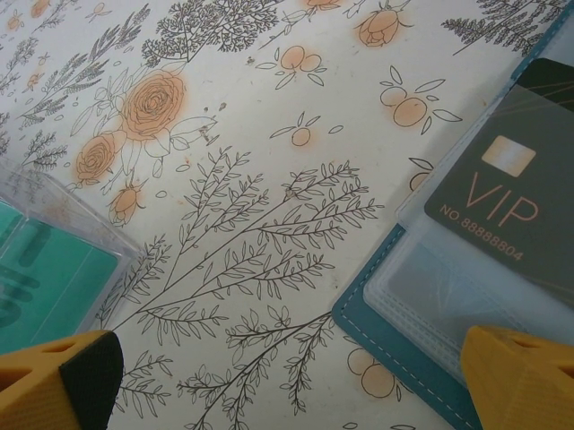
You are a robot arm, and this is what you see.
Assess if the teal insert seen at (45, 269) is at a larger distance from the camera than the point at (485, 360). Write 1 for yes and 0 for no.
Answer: 1
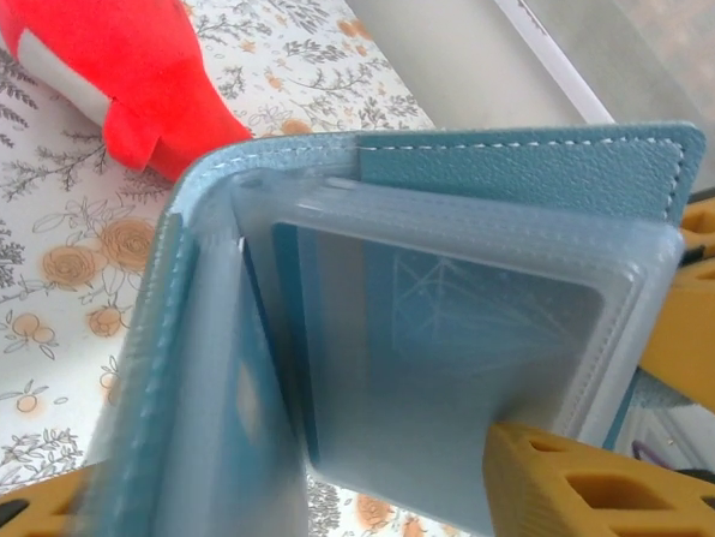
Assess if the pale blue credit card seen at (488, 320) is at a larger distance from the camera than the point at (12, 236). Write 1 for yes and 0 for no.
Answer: 0
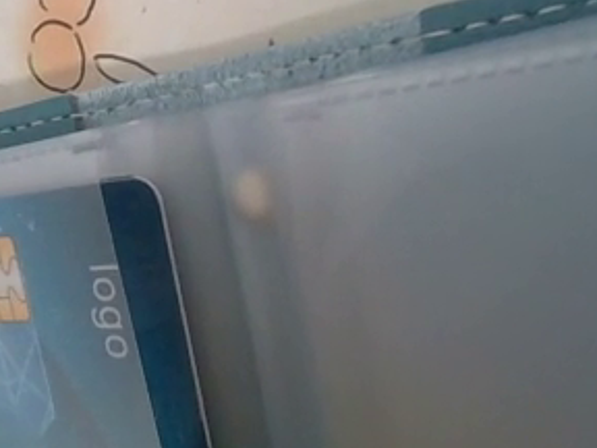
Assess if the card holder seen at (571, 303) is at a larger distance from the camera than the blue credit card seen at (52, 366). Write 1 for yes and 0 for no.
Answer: 0
